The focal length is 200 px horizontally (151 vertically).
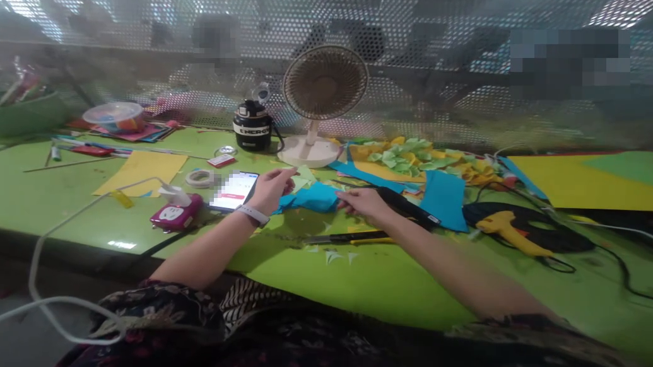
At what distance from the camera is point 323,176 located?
0.549m

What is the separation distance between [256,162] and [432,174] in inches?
18.56

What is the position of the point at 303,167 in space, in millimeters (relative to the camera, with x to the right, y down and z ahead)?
(-60, -56, 510)

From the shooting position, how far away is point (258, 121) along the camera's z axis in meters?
0.543

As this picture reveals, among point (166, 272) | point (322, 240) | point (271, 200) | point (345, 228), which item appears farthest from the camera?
point (345, 228)

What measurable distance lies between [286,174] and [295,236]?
0.158 metres

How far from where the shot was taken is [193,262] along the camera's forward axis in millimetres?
229

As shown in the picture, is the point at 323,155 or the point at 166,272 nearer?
the point at 166,272

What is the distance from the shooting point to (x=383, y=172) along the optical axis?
1.987 feet

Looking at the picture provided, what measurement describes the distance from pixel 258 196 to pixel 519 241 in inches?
19.80

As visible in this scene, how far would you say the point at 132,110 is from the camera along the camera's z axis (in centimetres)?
52.9

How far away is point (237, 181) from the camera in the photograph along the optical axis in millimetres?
460

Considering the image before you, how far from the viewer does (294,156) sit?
563 mm

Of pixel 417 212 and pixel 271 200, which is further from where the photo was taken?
pixel 417 212

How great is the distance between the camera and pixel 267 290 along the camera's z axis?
17.11 inches

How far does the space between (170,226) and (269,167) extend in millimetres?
318

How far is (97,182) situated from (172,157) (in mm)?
192

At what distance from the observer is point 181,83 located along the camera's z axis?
1.023 m

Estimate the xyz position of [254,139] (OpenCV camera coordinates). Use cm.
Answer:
(-21.9, -18.0, 58.3)

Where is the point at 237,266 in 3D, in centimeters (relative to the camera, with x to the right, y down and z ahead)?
(-14.4, 18.1, 28.9)

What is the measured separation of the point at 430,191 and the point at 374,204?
0.234m

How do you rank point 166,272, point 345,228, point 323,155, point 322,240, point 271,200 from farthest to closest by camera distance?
1. point 323,155
2. point 345,228
3. point 322,240
4. point 271,200
5. point 166,272
